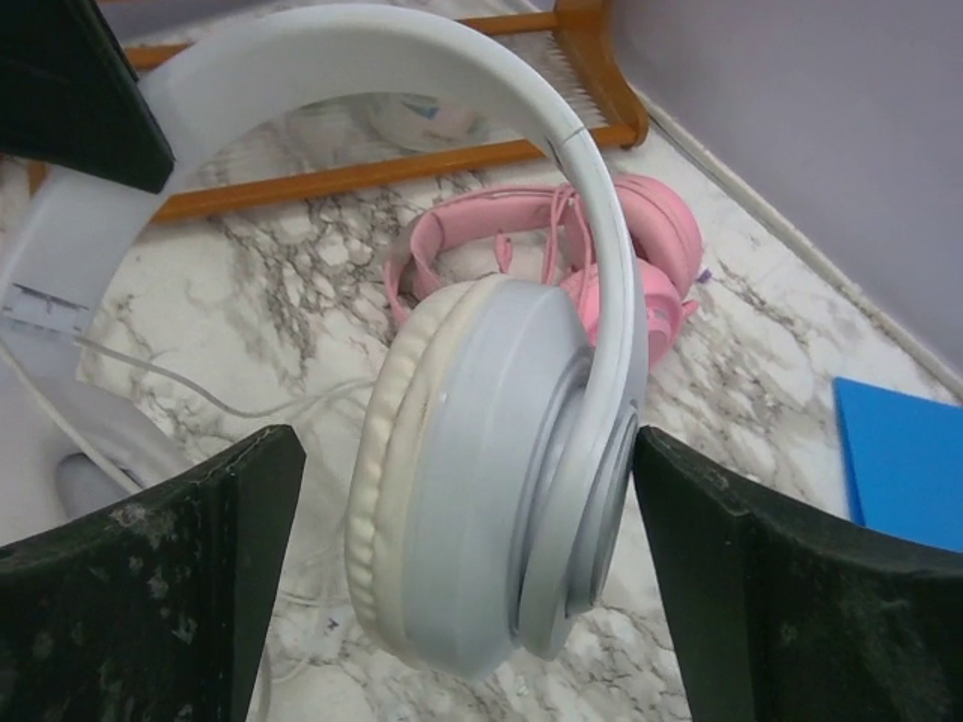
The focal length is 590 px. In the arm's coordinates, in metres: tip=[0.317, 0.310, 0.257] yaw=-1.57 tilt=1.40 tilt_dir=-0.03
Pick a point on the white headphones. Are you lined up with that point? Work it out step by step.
White headphones: pixel (489, 482)
Going straight down, the gripper lands at: (463, 442)
Offset right in the image ≈ 0.000 m
Offset up in the image ≈ -0.024 m
Image right, in the arm's axes = (cos(yaw), sin(yaw)) = (cos(-1.57), sin(-1.57)) = (0.001, -1.000)
Image up, in the arm's axes = (-sin(yaw), cos(yaw)) = (1.000, 0.001)
Move = offset right × image right + offset up × image up = 0.000 × (0.001, -1.000) + (-0.024) × (1.000, 0.001) = (-0.024, 0.000) m
Target = tip + move = (0.317, 0.310) + (-0.024, 0.000) = (0.293, 0.310) m
Distance to move = √((-0.024)² + 0.000²) = 0.024 m
Lined up (within 0.02 m)? 0.024 ≥ 0.02, so no
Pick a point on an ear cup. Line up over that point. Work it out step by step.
Ear cup: pixel (423, 349)
Going straight down, the gripper lands at: (463, 442)
Offset right in the image ≈ -0.013 m
Offset up in the image ≈ 0.002 m
Image right, in the arm's axes = (cos(yaw), sin(yaw)) = (cos(-1.57), sin(-1.57)) = (0.001, -1.000)
Image up, in the arm's axes = (-sin(yaw), cos(yaw)) = (1.000, 0.001)
Move = offset right × image right + offset up × image up = -0.013 × (0.001, -1.000) + 0.002 × (1.000, 0.001) = (0.002, 0.013) m
Target = tip + move = (0.317, 0.310) + (0.002, 0.013) = (0.319, 0.323) m
Distance to move = √(0.002² + 0.013²) = 0.013 m
Lined up already (within 0.02 m)? 0.013 < 0.02, so yes
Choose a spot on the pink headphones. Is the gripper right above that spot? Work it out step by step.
Pink headphones: pixel (659, 221)
Going straight down, the gripper lands at: (463, 442)
Offset right in the image ≈ 0.144 m
Offset up in the image ≈ 0.217 m
Image right, in the arm's axes = (cos(yaw), sin(yaw)) = (cos(-1.57), sin(-1.57)) = (0.001, -1.000)
Image up, in the arm's axes = (-sin(yaw), cos(yaw)) = (1.000, 0.001)
Move = offset right × image right + offset up × image up = 0.144 × (0.001, -1.000) + 0.217 × (1.000, 0.001) = (0.217, -0.144) m
Target = tip + move = (0.317, 0.310) + (0.217, -0.144) = (0.534, 0.166) m
Distance to move = √(0.217² + (-0.144)²) = 0.260 m
Lined up (within 0.02 m)? 0.260 ≥ 0.02, so no
